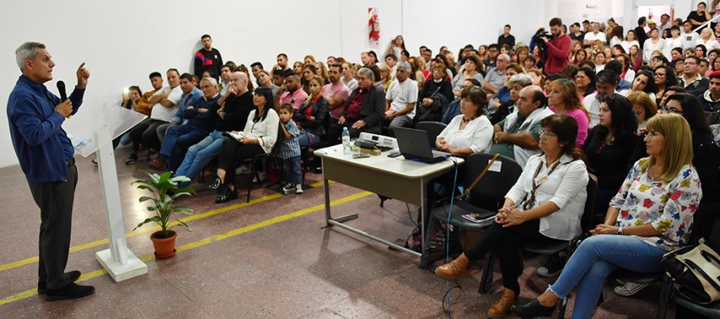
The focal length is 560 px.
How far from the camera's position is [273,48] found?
10.2 meters

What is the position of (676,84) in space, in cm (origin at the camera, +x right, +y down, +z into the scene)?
(309, -73, 545)

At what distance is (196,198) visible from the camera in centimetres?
566

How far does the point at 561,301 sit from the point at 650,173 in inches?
32.7

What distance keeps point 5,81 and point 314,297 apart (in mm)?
6445

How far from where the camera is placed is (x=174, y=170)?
6309mm

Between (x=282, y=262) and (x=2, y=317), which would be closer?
(x=2, y=317)

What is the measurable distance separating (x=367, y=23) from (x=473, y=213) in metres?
8.64

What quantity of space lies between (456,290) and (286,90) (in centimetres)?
460

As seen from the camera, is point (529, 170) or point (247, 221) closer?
point (529, 170)

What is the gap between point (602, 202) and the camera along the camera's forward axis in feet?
11.9

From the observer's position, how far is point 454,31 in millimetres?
13492

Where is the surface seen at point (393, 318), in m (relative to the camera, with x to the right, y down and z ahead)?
(0.19, 0.90, 3.16)

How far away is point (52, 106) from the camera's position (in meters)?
3.45

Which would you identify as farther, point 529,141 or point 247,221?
point 247,221

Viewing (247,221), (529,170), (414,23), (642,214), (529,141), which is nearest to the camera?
(642,214)

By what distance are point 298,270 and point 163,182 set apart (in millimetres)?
1163

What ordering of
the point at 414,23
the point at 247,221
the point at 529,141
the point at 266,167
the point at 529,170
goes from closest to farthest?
the point at 529,170 → the point at 529,141 → the point at 247,221 → the point at 266,167 → the point at 414,23

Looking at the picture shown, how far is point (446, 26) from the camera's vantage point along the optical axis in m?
13.3

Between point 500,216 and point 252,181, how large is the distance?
3432 mm

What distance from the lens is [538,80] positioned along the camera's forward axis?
619 cm

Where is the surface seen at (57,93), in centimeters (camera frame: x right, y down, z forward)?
(-429, -94, 791)

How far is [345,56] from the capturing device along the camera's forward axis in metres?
11.4
